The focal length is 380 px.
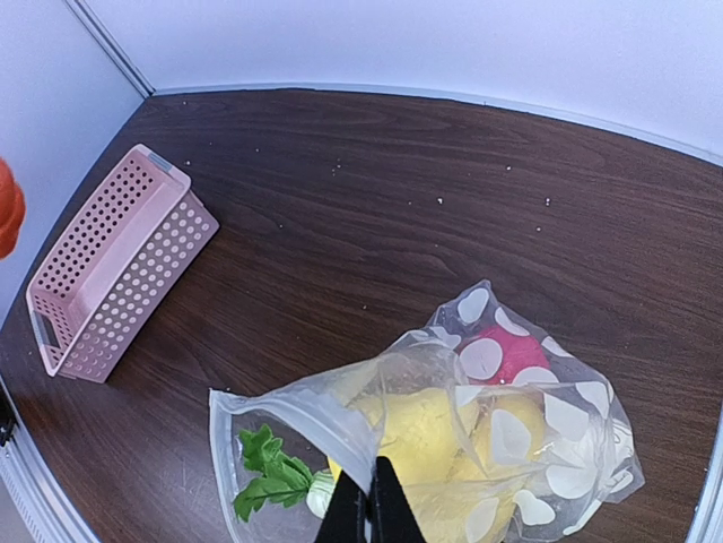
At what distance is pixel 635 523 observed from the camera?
0.678ft

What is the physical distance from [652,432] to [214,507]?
0.403 metres

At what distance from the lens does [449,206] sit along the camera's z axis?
38.6 cm

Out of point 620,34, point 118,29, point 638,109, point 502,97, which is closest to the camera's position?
point 620,34

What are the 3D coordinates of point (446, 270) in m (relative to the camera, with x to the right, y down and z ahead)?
(0.075, 0.002, 0.354)

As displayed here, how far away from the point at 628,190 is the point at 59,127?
1.041 m

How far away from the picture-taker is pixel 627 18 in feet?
0.883

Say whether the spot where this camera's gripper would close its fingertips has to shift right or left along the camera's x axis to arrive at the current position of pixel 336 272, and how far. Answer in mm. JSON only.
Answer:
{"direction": "left", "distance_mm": 33}

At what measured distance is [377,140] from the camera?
456 millimetres

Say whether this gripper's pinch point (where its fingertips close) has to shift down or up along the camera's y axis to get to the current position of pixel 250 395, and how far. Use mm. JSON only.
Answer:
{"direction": "down", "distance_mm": 69}

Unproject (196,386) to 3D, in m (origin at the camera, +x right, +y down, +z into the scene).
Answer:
(-0.183, 0.125, 0.371)

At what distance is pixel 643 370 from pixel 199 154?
0.646 meters

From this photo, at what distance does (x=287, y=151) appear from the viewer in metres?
0.494

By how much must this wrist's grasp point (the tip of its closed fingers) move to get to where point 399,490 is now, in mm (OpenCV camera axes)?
(5, -7, -18)

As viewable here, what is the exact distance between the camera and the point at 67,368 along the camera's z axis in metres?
0.345

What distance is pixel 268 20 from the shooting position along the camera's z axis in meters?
0.484

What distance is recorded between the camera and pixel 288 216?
1.438 ft

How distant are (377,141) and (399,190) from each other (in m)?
0.086

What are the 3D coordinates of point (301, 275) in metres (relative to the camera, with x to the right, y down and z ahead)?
(-0.069, 0.006, 0.397)

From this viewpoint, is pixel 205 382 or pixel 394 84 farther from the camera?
pixel 394 84

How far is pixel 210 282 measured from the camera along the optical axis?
1.405ft

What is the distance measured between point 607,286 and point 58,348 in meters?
0.631

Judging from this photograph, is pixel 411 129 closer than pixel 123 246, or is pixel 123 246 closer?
pixel 411 129

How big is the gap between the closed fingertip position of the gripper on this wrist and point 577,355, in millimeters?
262

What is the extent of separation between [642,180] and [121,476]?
0.681 m

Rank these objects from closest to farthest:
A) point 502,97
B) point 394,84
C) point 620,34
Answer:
point 620,34 < point 502,97 < point 394,84

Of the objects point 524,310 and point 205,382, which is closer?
point 524,310
